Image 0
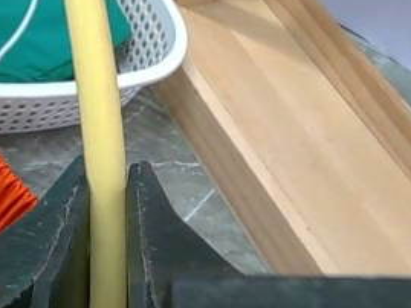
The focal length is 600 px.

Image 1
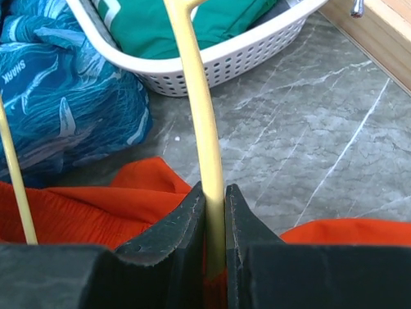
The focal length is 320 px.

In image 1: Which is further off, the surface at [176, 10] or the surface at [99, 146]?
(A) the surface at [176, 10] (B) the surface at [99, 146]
(B)

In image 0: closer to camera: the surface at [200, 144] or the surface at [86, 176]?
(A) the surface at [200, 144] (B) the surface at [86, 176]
(B)

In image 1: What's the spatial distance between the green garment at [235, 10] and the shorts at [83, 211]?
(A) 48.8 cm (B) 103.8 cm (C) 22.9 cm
(C)

